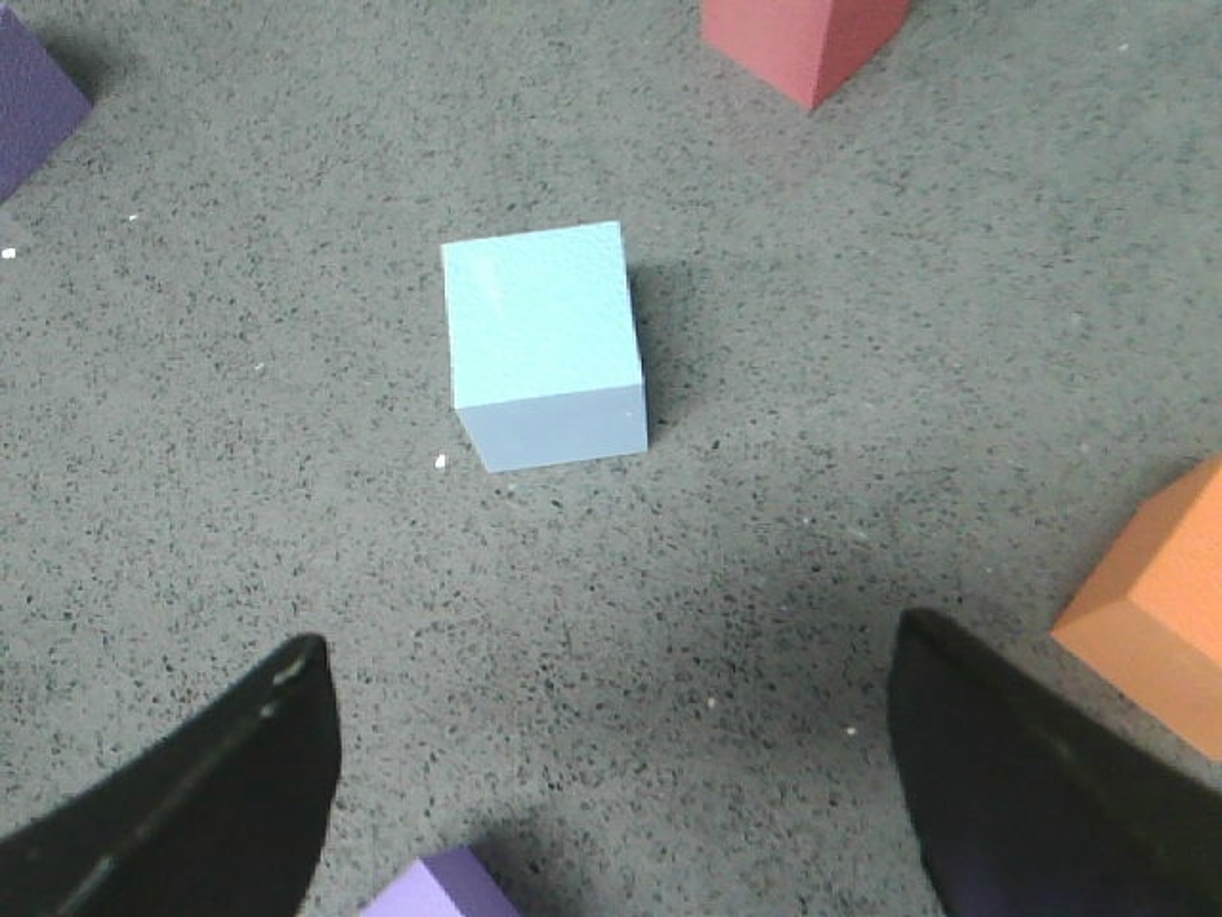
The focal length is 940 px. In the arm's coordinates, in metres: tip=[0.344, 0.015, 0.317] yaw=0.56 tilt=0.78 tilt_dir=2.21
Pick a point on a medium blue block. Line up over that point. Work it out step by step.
Medium blue block: at (545, 358)
Going straight down, the gripper lands at: (683, 795)
Offset right in the picture ≈ -0.034 m
Offset up in the picture ≈ 0.125 m
Picture right, in the arm's axes = (cos(yaw), sin(yaw)) = (cos(0.56), sin(0.56)) = (0.847, 0.531)
Picture up, in the arm's axes = (-sin(yaw), cos(yaw)) = (-0.531, 0.847)
Move = offset right · picture right + offset up · picture up = -0.034 · (0.847, 0.531) + 0.125 · (-0.531, 0.847) = (-0.095, 0.088) m
Target = tip + move = (0.344, 0.015) + (-0.095, 0.088) = (0.249, 0.103) m
Distance to move = √((-0.095)² + 0.088²) = 0.129 m
Already lined up (within 0.02 m)? 0.129 ≥ 0.02, so no
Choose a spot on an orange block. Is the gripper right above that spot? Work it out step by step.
Orange block: at (1142, 621)
Going straight down, the gripper lands at: (683, 795)
Offset right in the picture ≈ 0.129 m
Offset up in the picture ≈ 0.038 m
Picture right, in the arm's axes = (cos(yaw), sin(yaw)) = (cos(0.56), sin(0.56)) = (0.847, 0.531)
Picture up, in the arm's axes = (-sin(yaw), cos(yaw)) = (-0.531, 0.847)
Move = offset right · picture right + offset up · picture up = 0.129 · (0.847, 0.531) + 0.038 · (-0.531, 0.847) = (0.089, 0.101) m
Target = tip + move = (0.344, 0.015) + (0.089, 0.101) = (0.433, 0.116) m
Distance to move = √(0.089² + 0.101²) = 0.135 m
Lined up (within 0.02 m)? 0.135 ≥ 0.02, so no
